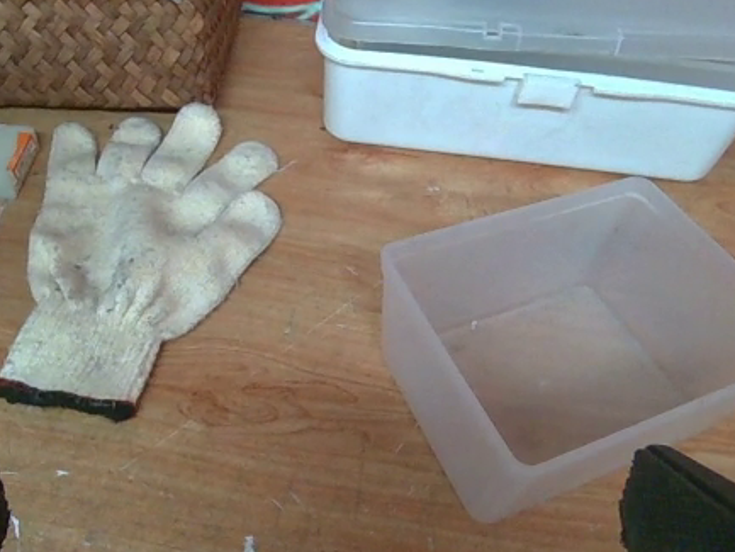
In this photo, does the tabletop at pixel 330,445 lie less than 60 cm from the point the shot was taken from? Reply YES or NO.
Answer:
YES
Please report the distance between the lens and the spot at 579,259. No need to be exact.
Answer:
35 cm
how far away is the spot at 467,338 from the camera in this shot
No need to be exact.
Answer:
34 cm
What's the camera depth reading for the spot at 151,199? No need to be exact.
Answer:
36 cm
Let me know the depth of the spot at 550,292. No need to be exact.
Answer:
36 cm
